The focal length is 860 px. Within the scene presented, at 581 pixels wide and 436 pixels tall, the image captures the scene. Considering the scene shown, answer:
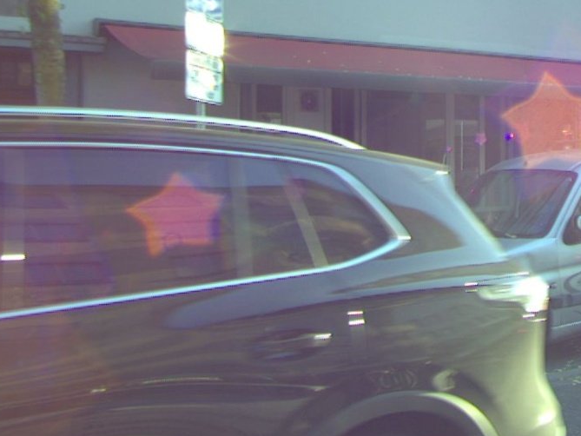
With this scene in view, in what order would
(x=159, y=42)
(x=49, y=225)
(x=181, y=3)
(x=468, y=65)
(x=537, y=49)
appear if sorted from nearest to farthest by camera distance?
(x=49, y=225)
(x=181, y=3)
(x=159, y=42)
(x=468, y=65)
(x=537, y=49)

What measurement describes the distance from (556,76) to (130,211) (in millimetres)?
8736

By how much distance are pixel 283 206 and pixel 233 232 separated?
0.51 m

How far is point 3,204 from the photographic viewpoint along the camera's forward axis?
105 inches

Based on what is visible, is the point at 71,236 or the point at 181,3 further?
the point at 181,3

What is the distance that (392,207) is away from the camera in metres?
2.77

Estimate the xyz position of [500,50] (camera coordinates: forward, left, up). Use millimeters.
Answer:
(11883, -3015, 2308)

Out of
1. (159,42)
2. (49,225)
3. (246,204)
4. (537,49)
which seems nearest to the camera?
(49,225)

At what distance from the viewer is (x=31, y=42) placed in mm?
6037

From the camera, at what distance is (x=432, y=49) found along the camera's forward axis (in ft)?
36.2

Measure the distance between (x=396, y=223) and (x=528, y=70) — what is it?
27.3 ft

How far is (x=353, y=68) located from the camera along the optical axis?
888 centimetres

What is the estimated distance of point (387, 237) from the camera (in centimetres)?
268

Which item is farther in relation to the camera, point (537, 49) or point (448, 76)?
point (537, 49)

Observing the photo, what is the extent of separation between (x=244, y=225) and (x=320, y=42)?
648 centimetres

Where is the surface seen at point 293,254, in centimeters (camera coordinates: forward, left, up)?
(350, -2, -14)

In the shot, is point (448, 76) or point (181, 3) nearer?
point (181, 3)

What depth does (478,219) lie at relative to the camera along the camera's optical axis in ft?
9.40

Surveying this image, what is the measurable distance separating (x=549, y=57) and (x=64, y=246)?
397 inches

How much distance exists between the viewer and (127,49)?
32.2 ft

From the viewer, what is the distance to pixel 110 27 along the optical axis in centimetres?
929

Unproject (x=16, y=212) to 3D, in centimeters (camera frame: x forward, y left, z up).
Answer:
(263, 78, 2)

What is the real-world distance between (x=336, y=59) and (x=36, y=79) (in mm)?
3828
